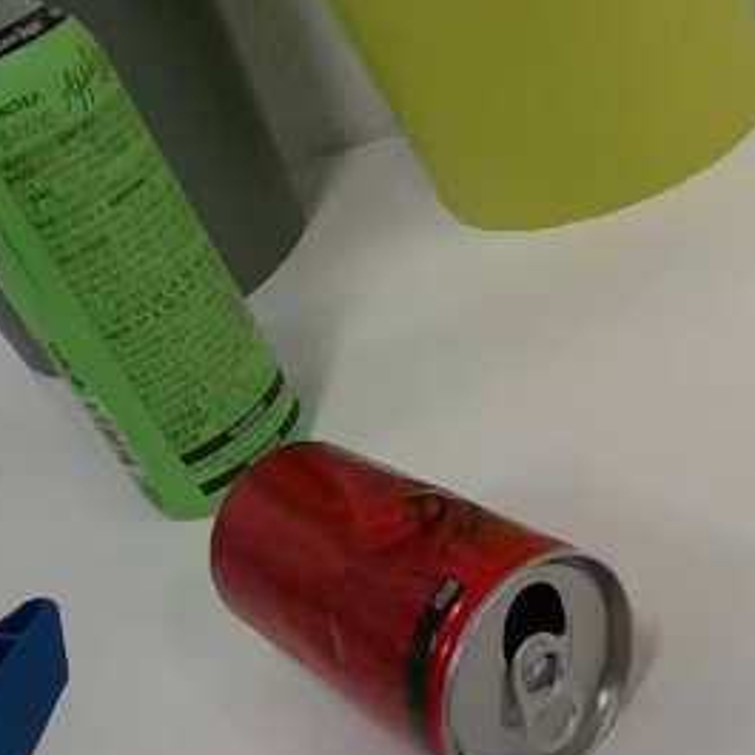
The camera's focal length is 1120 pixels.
Q: how wide is the small red can near (502, 656), more than 110 mm?
Options: Yes | No
A: No
Q: At what distance from the camera does the green-wrapped plastic bottle near (24, 132) appear?
Options: 169 mm | 49 mm | 314 mm | 90 mm
A: 314 mm
Q: Give me the longest visible dimension of the small red can near (502, 656).
Options: 109 mm | 26 mm | 53 mm
A: 109 mm
